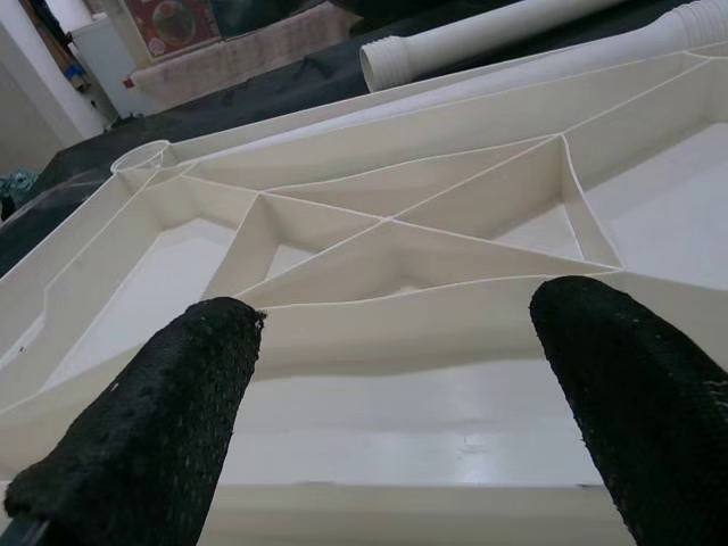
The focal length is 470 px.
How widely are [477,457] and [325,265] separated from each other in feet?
0.335

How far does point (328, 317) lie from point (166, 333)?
0.345 ft

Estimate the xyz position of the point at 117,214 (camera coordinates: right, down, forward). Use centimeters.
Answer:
(-17.3, -4.2, 31.6)

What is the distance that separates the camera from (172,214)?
34.0cm

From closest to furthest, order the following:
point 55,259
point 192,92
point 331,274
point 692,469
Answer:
point 692,469 → point 331,274 → point 55,259 → point 192,92

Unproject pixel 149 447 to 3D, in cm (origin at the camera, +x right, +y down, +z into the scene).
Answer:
(-2.9, 2.3, 6.1)

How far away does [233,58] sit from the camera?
0.998 m

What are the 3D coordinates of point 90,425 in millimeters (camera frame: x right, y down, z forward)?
(-37, 19, 60)

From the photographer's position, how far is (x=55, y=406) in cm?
17.4

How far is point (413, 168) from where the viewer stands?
0.830ft

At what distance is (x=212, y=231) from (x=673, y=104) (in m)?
0.284

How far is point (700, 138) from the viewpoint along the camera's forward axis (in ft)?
0.792

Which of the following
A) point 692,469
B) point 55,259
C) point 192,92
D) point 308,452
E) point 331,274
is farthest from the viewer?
point 192,92

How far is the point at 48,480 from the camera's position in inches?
2.12

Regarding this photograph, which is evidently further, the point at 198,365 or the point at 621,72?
the point at 621,72

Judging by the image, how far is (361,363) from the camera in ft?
0.623

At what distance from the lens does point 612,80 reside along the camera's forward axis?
0.265m

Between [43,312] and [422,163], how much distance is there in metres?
0.223

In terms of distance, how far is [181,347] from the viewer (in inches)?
2.98

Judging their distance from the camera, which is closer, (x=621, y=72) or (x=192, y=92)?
(x=621, y=72)

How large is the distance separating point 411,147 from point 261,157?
10.5 cm

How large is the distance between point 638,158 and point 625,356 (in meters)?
0.210

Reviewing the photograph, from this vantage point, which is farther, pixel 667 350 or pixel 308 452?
pixel 308 452
